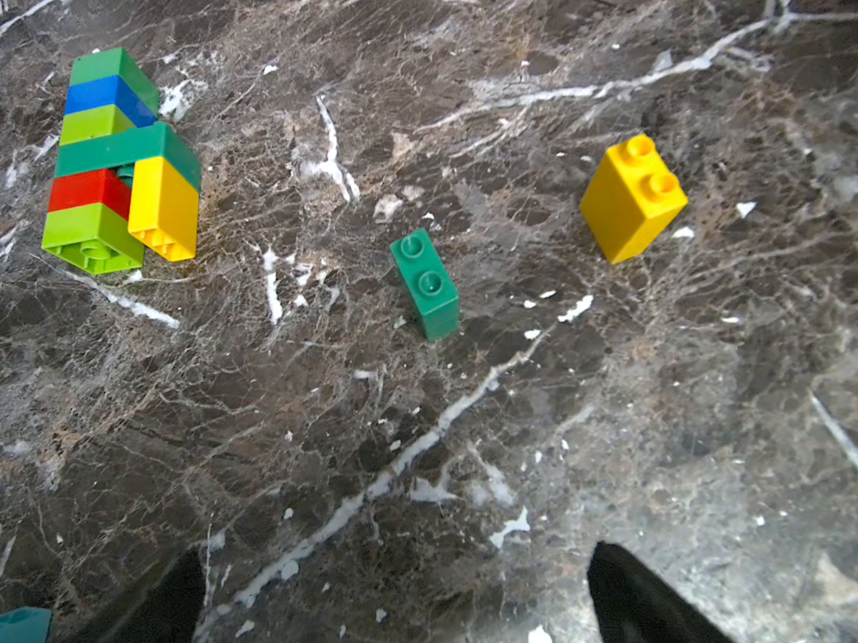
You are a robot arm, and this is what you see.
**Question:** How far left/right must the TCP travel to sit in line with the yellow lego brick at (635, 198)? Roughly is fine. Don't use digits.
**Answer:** Right: nine centimetres

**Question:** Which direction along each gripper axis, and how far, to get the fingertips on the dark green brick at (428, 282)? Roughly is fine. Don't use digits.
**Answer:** Right: one centimetre, up: four centimetres, forward: eight centimetres

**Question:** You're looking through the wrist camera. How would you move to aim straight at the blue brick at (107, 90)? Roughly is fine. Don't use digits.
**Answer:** Left: fifteen centimetres, up: ten centimetres

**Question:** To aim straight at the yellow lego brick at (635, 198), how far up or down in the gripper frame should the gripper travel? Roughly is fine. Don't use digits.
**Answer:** Up: six centimetres

